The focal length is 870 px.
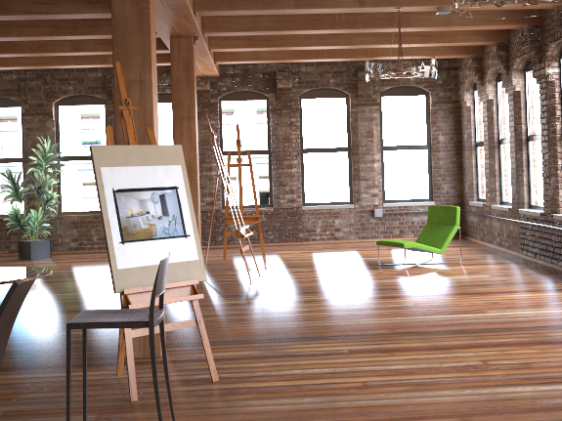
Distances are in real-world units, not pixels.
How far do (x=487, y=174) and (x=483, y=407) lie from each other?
9.63 meters

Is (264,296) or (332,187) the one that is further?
(332,187)

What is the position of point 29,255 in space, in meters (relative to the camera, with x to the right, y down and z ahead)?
(-4.21, 0.74, 14.79)

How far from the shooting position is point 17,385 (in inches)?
232

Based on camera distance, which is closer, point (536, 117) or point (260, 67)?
point (536, 117)

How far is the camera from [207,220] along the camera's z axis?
15772 millimetres

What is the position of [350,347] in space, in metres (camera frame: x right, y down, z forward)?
(0.53, 1.04, 6.64)

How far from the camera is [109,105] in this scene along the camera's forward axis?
51.1 feet

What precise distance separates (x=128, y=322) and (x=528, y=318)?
458 centimetres

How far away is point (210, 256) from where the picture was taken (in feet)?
46.6

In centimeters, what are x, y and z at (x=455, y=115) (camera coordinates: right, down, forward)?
(323, -175, 1580)

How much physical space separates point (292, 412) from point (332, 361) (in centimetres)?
127

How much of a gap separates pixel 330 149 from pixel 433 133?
192 centimetres

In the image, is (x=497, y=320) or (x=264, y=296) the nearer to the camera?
(x=497, y=320)

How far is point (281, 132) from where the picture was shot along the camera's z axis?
15716 millimetres

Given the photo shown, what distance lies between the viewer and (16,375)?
618 centimetres

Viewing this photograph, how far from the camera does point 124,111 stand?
19.0 feet

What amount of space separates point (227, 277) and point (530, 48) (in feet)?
16.1

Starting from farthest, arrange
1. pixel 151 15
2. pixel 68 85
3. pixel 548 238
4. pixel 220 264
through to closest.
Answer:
pixel 68 85 > pixel 220 264 > pixel 548 238 > pixel 151 15

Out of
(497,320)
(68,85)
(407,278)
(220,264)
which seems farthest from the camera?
(68,85)

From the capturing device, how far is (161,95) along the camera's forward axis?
15.8 meters

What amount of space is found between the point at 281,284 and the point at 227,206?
364 centimetres

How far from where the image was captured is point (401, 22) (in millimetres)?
10869
